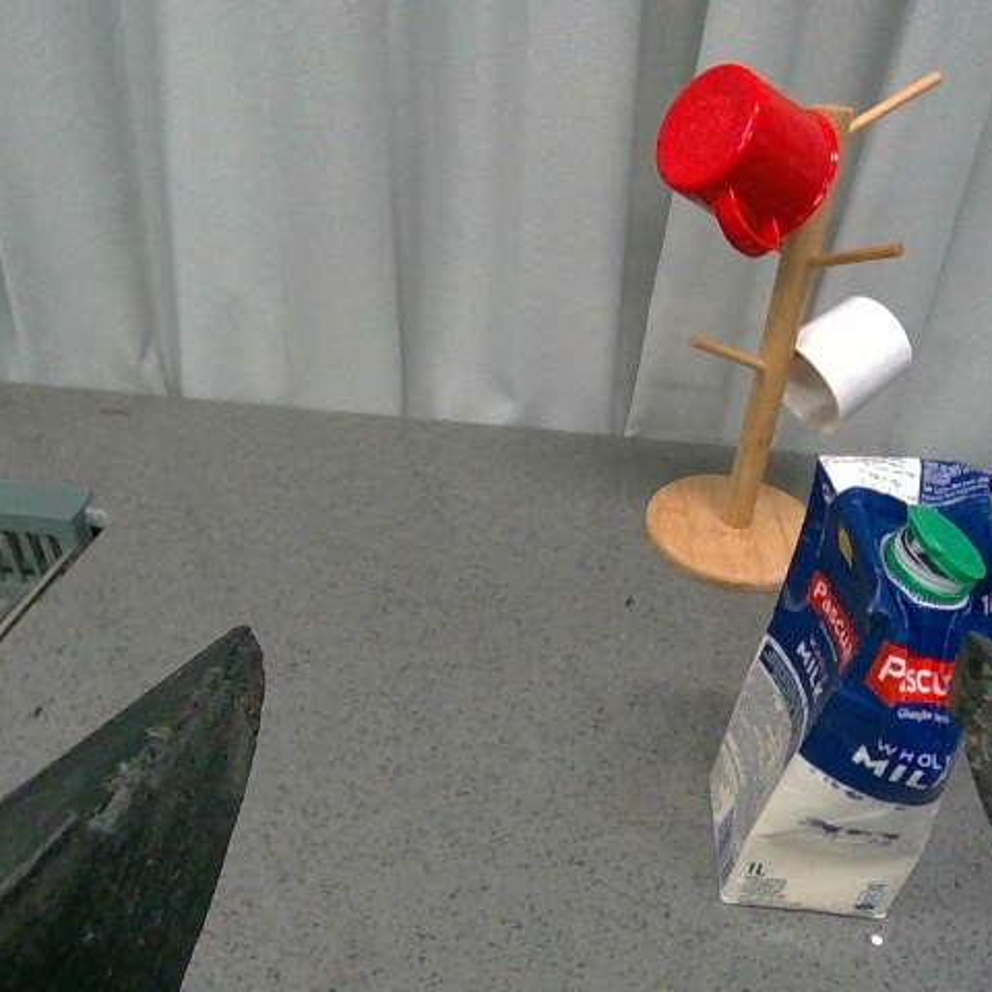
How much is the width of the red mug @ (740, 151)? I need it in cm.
roughly 9.4 centimeters

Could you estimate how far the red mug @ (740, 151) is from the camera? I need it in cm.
roughly 40.1 centimeters

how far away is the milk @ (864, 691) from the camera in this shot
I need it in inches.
roughly 10.9 inches

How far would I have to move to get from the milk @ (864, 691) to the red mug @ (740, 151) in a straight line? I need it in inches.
roughly 10.5 inches

